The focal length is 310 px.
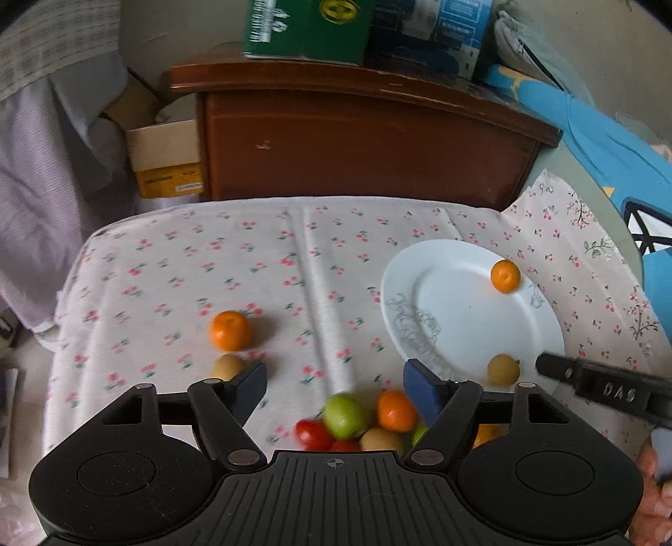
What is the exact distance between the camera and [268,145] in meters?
0.31

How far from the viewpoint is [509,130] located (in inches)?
13.07

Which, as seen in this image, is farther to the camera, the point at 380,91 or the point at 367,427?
the point at 380,91

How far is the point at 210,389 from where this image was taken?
0.09 metres

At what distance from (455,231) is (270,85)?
0.910 ft

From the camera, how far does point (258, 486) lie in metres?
0.05

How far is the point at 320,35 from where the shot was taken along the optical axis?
0.719 feet

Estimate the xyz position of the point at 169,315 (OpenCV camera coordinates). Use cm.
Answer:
(-14.2, 2.1, 24.0)

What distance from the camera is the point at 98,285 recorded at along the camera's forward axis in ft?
0.79

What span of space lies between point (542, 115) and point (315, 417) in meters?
0.51

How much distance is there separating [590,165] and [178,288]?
1.664 feet

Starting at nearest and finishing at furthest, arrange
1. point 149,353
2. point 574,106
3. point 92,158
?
point 149,353, point 574,106, point 92,158

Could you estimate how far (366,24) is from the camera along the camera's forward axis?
0.21 meters

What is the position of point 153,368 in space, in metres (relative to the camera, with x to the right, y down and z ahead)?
(-0.141, 0.060, 0.206)

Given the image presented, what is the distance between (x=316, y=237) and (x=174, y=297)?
6.17 inches

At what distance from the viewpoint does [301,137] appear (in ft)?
1.02

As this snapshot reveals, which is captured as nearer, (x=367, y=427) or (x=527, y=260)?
(x=367, y=427)

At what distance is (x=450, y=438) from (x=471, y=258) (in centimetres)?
30.3

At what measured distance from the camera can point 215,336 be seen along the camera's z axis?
0.22m

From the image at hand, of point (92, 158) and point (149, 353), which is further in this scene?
point (92, 158)

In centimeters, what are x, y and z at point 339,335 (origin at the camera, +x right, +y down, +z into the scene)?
(0.2, 3.7, 25.4)

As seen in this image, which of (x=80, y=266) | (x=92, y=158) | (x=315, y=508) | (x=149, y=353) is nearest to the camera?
(x=315, y=508)

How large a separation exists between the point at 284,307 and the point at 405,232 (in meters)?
0.18
